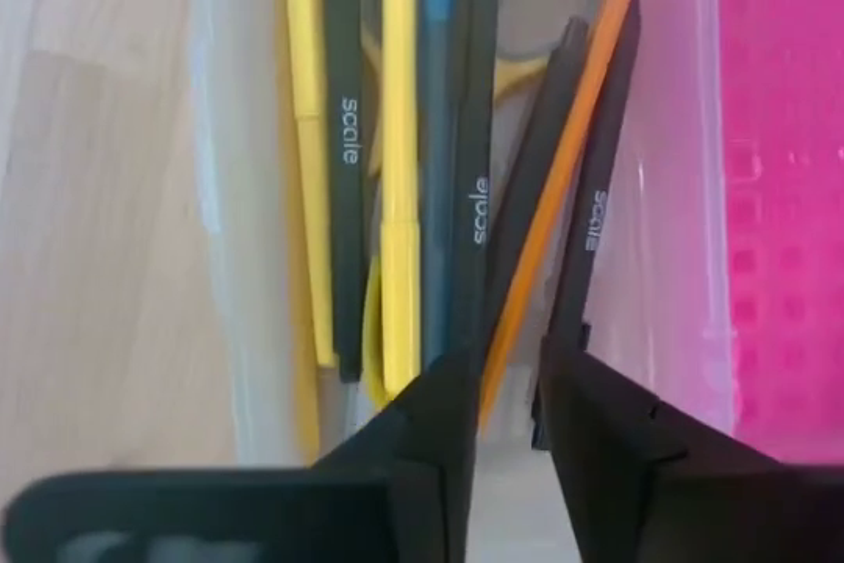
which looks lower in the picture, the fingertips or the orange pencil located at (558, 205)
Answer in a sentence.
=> The fingertips are lower in the picture.
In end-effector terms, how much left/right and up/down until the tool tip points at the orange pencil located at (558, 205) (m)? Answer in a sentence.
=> Lining the jaws up with the orange pencil located at (558, 205) requires a translation of 0.021 m to the right and 0.022 m up.
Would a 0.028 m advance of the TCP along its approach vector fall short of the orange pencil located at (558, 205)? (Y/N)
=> Y
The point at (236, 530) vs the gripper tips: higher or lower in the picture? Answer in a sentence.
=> The point at (236, 530) is lower in the picture.
